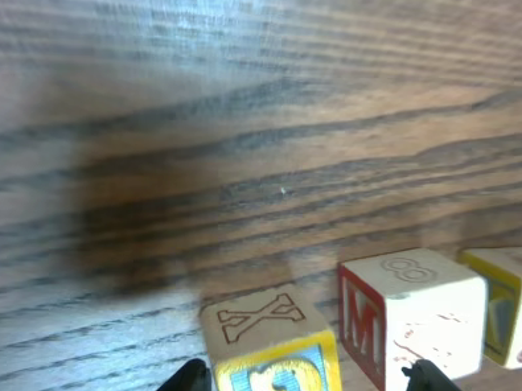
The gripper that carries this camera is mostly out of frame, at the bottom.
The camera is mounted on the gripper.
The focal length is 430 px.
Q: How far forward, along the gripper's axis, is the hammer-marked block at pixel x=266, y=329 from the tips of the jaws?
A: 1.4 cm
